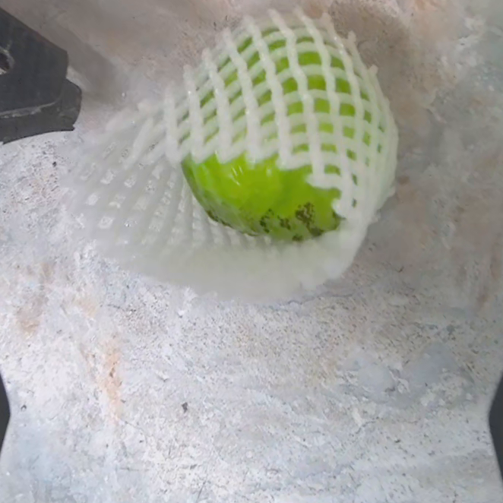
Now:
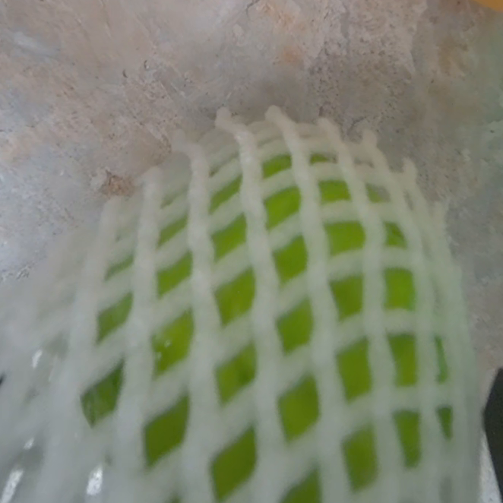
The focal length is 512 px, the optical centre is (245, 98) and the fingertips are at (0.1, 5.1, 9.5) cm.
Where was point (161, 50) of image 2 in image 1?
[235, 9]
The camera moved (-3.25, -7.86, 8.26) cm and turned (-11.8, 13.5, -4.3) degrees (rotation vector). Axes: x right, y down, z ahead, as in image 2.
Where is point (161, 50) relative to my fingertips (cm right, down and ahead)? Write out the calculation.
Same point in image 1: (235, 9)
Lens distortion: small
Without the rotation = (235, 9) rotated by (11.8, -13.5, 4.3) degrees = (118, -116)
Parallax in y = -116 - 50 = -166 px
Pixels from centre = -116 - 98 = -214 px
Depth = (focal length * move down - pixels from centre * move ahead) / parallax = (512 * (-7.86) - (-214) * 8.26) / (-166) = (-4024.32 - (-1767.64)) / (-166) = -2256.68 / (-166) = 13.6 cm
Right of the camera = (x - centre x) * depth / focal length = (161 - 245) * 13.6 / 512 = -2.2 cm
Down from the camera = (y - centre y) * depth / focal length = (50 - 98) * 13.6 / 512 = -1.3 cm
From the fingertips = (right, down, depth) - fingertips = (-2.2, -1.3, 13.6) - (0.1, 5.1, 9.5) = (-2.3, -6.4, 4.1) cm
Between the fingers? no
